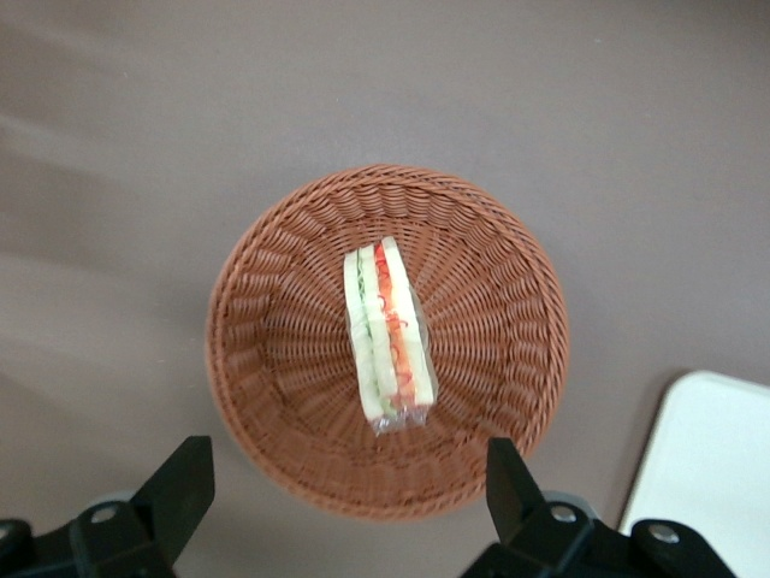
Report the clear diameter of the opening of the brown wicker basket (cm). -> Approx. 27.5 cm
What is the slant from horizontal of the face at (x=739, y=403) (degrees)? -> Approx. 1°
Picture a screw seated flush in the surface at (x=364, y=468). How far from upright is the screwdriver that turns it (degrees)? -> Approx. 51°
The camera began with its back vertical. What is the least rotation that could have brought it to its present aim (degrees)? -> Approx. 85°
